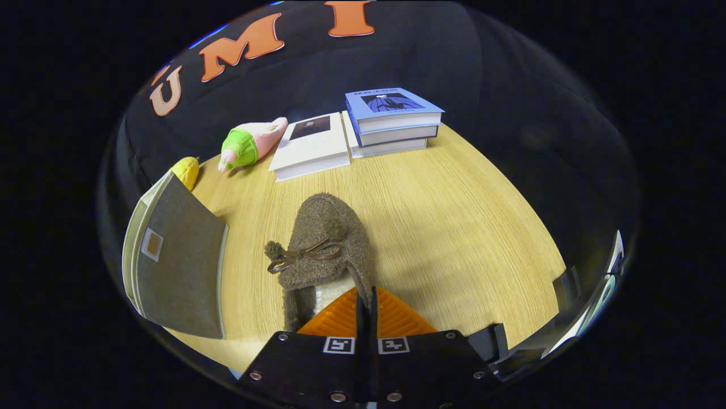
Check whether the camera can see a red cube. No.
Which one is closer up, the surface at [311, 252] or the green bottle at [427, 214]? No green bottle in this image.
Estimate the distance between the camera and the shoe. [meters] 0.150
From this vantage point, how far off is the surface at [385, 141]? [meters] 0.330
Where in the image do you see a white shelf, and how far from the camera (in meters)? No white shelf in view.
How far away does the surface at [461, 241] sit from the point where this was shot? [meters] 0.219
